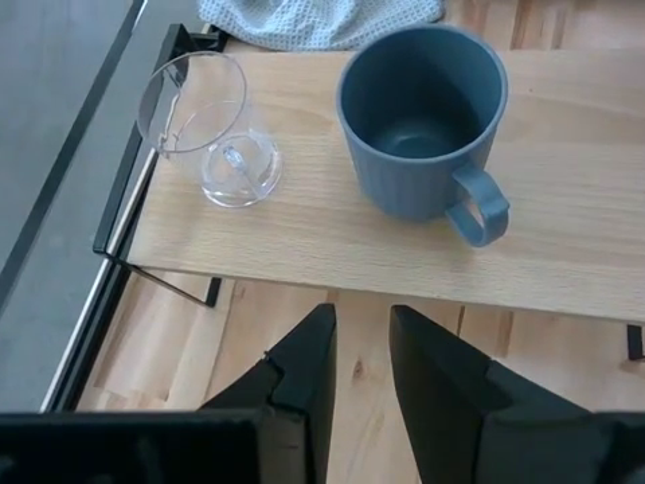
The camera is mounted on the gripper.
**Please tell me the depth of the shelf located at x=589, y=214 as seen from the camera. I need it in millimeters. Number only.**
272

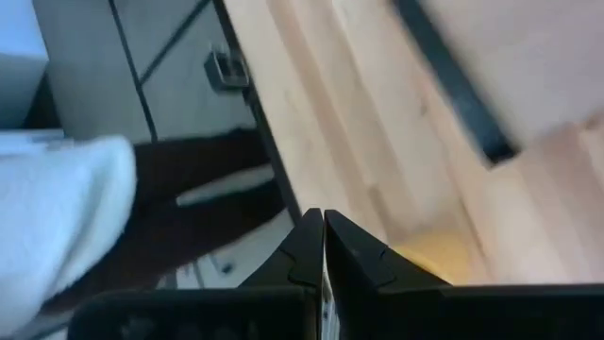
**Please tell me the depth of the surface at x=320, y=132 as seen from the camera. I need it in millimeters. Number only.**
361

